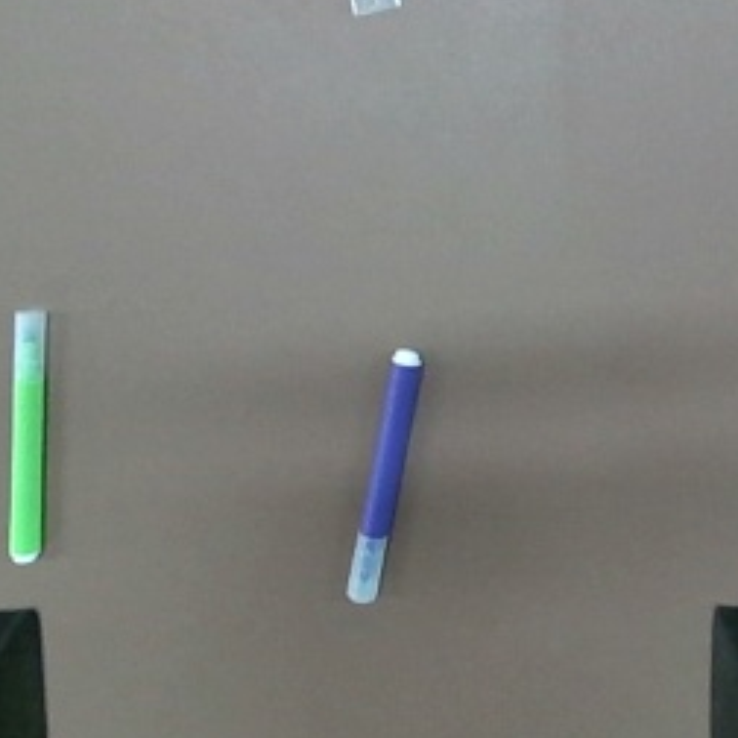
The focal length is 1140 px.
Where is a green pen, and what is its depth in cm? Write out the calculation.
Location: (27, 434)
Opposite edges: (26, 563), (31, 312)
Span in pixels = sqrt((31 - 26)**2 + (563 - 312)**2) = 251 px
Real span ~ 13.4 cm
Distance = focal length * real span / span in pixels = 1140 * 13.4 / 251 = 60.9 cm
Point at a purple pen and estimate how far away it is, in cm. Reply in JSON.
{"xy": [388, 478], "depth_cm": 57.8}
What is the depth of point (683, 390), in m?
0.57
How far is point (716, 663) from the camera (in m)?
0.14
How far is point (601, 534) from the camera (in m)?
0.58
